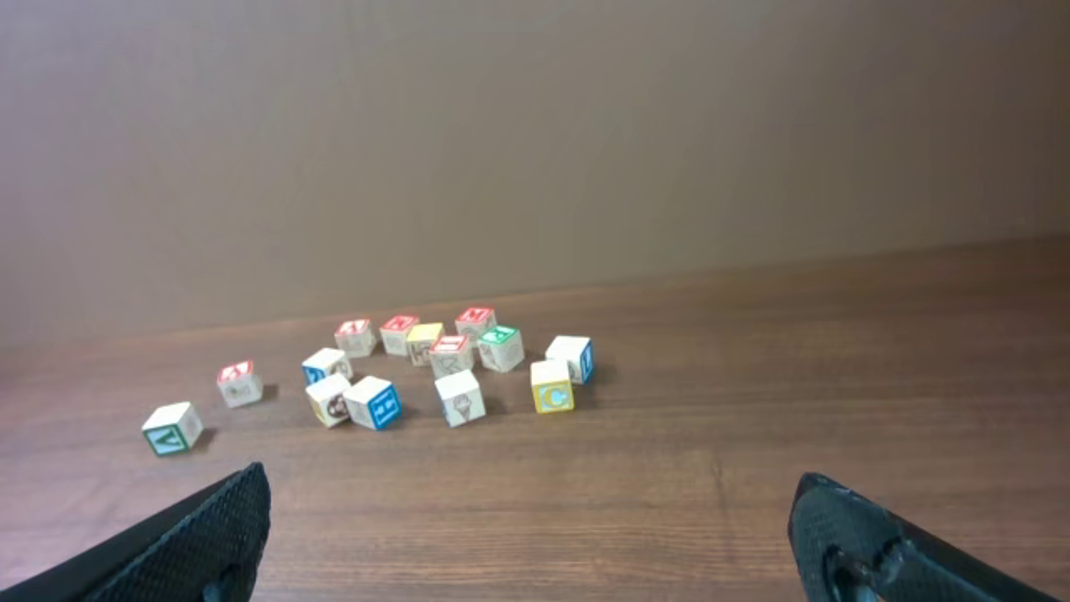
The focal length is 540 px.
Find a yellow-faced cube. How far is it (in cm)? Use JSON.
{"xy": [552, 385], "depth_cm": 41.9}
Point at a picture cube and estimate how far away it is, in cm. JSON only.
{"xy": [173, 427], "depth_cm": 44.6}
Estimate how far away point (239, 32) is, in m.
0.55
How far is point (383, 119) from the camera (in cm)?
57.1
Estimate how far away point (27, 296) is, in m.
0.72
